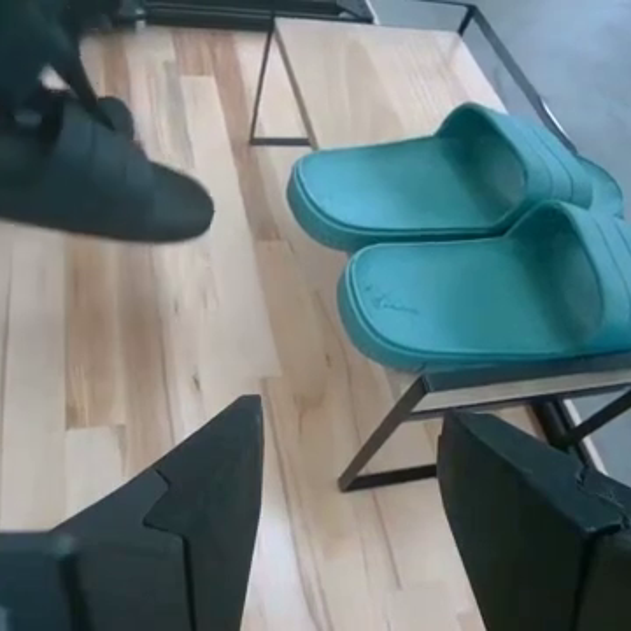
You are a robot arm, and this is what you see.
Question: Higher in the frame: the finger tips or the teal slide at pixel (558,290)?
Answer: The teal slide at pixel (558,290).

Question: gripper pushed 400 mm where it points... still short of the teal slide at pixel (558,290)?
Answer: Nope.

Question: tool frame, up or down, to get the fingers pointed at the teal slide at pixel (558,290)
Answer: Down.

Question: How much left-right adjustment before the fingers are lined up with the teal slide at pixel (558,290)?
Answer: Right by 6.1 in.

